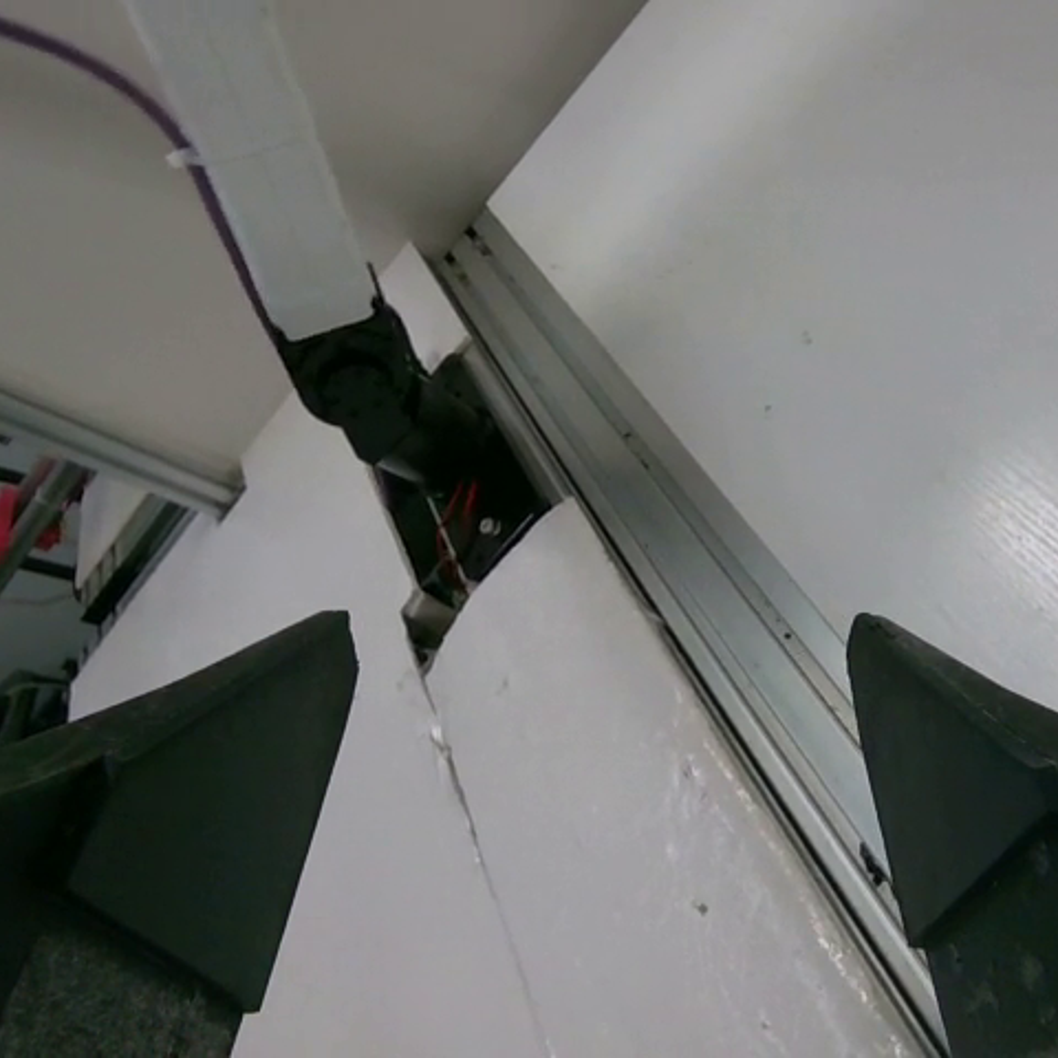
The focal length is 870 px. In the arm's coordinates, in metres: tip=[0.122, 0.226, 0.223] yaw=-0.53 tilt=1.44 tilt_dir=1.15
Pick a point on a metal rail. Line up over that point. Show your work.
Metal rail: pixel (657, 554)
Spot straight below the gripper: (1020, 824)
Gap right in the image ≈ -0.155 m
Gap up in the image ≈ 0.156 m
Image right, in the arm's axes = (cos(yaw), sin(yaw)) = (cos(-0.53), sin(-0.53)) = (0.863, -0.506)
Image up, in the arm's axes = (-sin(yaw), cos(yaw)) = (0.506, 0.863)
Move = gap right * image right + gap up * image up = -0.155 * (0.863, -0.506) + 0.156 * (0.506, 0.863) = (-0.055, 0.213) m
Target = tip + move = (0.122, 0.226) + (-0.055, 0.213) = (0.067, 0.439) m
Length of the move = sqrt((-0.055)^2 + 0.213^2) = 0.220 m
Already lined up (within 0.02 m)? 0.220 >= 0.02, so no
